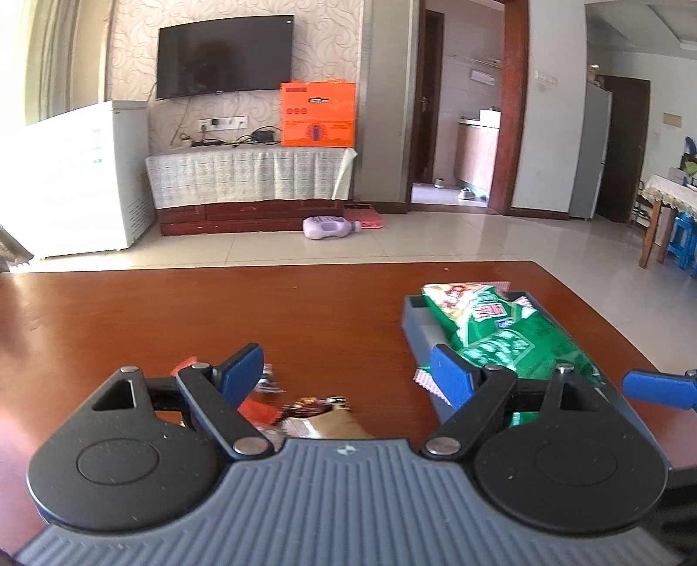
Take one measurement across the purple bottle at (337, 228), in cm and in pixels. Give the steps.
Physical span ~ 35.5 cm
Endpoints: (302, 228), (360, 228)
Span in the image = 360 - 302 = 58 px
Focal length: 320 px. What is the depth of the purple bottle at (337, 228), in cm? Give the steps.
Depth = focal length * physical span / span in the image = 320 * 35.5 / 58 = 195.9 cm
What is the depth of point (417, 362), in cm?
32.6
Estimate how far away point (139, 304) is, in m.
0.384
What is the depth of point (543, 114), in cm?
224.1
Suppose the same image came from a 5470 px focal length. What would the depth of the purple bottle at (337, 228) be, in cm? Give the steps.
Depth = focal length * physical span / span in the image = 5470 * 35.5 / 58 = 3348.0 cm
